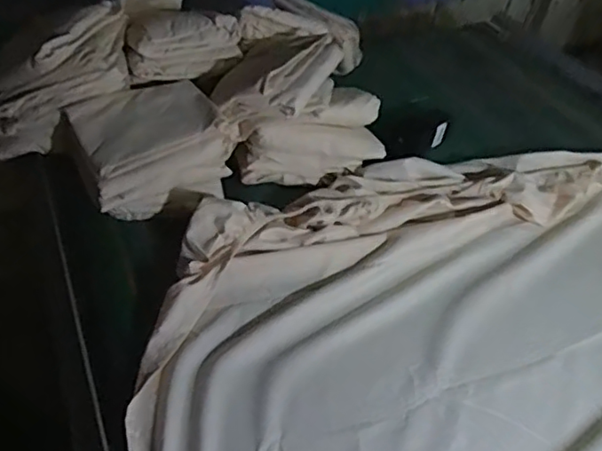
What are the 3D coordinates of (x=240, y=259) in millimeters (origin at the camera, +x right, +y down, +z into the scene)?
(-94, 52, 873)

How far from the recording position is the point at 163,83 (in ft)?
3.492

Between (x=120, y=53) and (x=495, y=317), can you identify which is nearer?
(x=495, y=317)

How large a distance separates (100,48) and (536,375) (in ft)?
2.855

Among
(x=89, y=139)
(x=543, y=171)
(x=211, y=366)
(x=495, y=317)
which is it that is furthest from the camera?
(x=543, y=171)

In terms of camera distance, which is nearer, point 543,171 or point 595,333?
point 595,333

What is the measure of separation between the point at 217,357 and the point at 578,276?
1.911ft

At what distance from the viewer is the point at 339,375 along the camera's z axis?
779 millimetres

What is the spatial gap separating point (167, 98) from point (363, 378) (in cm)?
59.8

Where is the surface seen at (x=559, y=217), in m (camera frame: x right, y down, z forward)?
(0.447, -0.013, 1.036)

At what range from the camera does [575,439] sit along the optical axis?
758 millimetres

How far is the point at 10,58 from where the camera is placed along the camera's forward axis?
110.5cm

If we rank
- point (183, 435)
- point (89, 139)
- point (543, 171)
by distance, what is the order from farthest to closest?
point (543, 171) → point (89, 139) → point (183, 435)

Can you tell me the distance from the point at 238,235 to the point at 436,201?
355mm

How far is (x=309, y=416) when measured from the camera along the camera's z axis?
73.5 cm

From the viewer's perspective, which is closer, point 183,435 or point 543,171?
point 183,435

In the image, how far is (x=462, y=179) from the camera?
1.087m

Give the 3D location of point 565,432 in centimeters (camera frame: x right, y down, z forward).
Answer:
(33.5, 26.5, 76.1)

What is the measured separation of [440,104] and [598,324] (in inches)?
23.63

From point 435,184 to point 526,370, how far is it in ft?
1.179

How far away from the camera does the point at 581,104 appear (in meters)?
1.433

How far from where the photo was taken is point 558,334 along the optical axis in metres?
0.872

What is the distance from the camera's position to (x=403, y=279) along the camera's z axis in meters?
0.903
